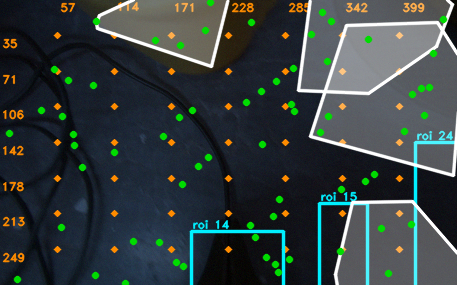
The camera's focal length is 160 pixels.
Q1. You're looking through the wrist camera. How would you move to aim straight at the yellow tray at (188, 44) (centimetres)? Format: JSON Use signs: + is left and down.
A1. {"left_cm": 1.6, "down_cm": -9.0}

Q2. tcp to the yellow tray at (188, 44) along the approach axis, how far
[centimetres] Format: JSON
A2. {"value_cm": 2.3}

